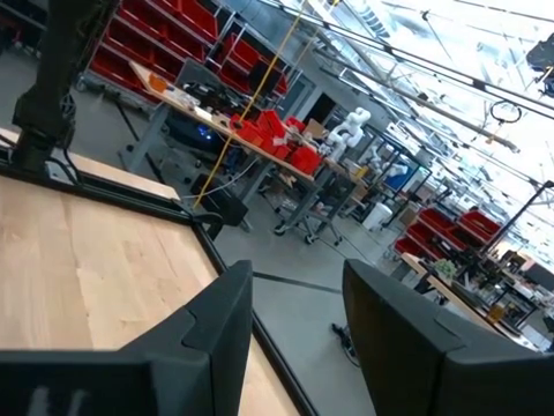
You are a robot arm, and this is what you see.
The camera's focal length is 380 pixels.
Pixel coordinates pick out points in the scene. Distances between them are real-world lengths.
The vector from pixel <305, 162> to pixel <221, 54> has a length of 2.19m.
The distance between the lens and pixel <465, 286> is 2.80m.
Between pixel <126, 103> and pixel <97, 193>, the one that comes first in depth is pixel <97, 193>.
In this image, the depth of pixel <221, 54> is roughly 4.71m.
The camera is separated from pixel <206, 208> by 3.44m.
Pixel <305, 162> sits 3.47m from the camera.
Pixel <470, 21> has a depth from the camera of 4.37m.
